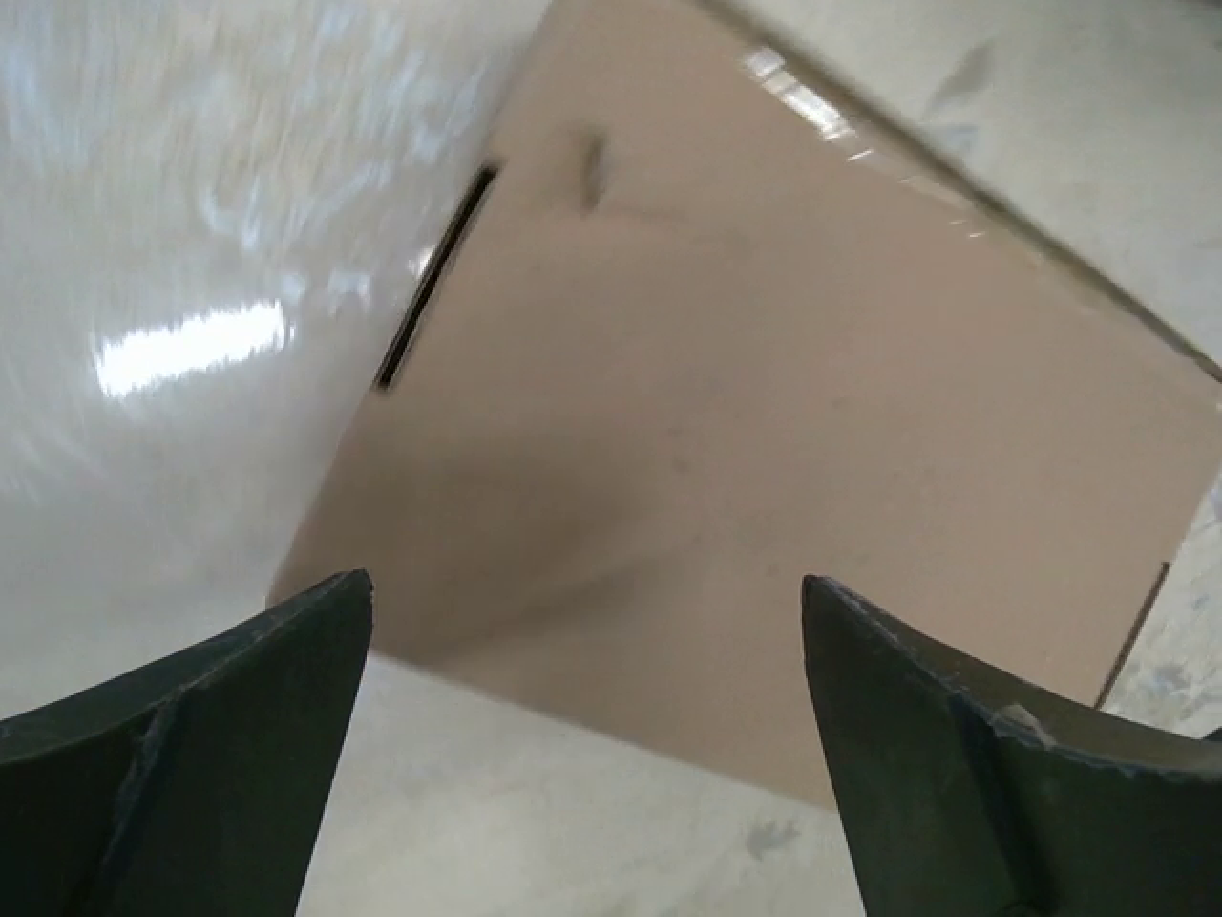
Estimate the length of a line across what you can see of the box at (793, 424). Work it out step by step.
True size ≈ 17.9 cm
Opposite edges: (640, 744), (919, 164)
Size in pixels = √((919 - 640)² + (744 - 164)²) = 644 px
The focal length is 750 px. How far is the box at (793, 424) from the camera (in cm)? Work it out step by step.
Depth = focal length × true size / size in pixels = 750 × 17.9 / 644 = 20.8 cm
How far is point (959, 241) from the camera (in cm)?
21.2
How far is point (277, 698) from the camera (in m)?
0.106
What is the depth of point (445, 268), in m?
0.173
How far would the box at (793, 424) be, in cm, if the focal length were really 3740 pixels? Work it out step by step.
Depth = focal length × true size / size in pixels = 3740 × 17.9 / 644 = 104.0 cm
